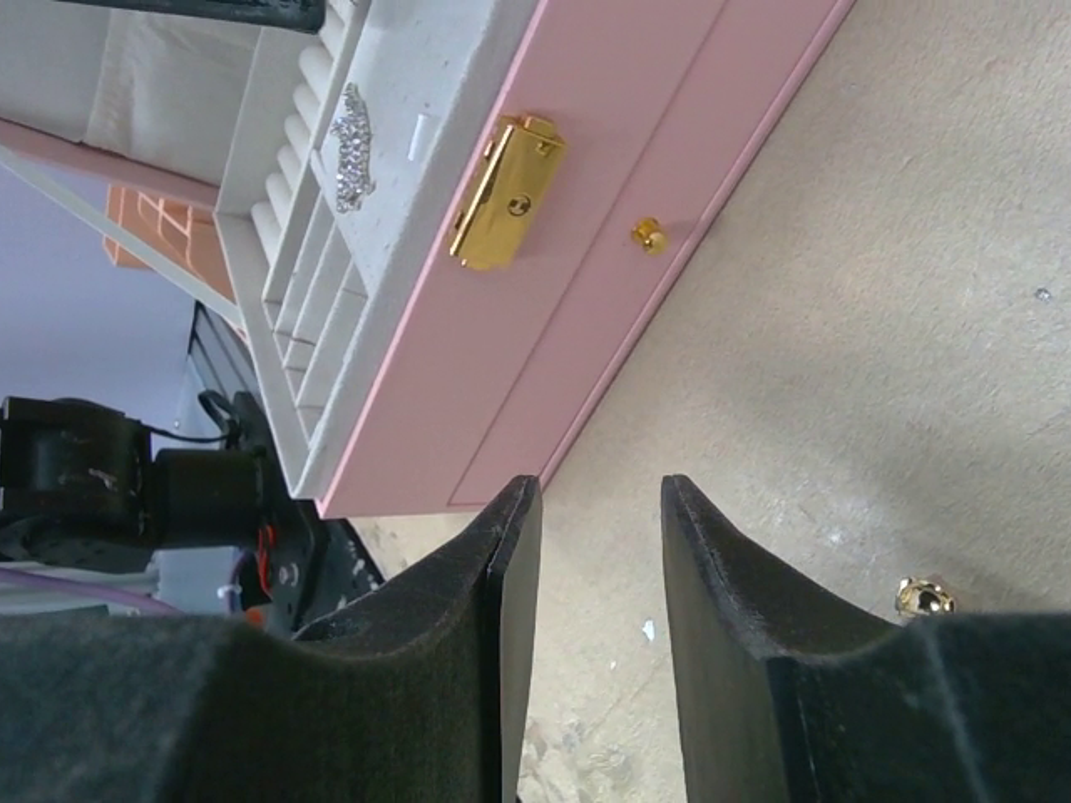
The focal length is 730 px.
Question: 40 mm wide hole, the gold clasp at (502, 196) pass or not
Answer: Yes

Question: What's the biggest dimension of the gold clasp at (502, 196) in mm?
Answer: Around 37 mm long.

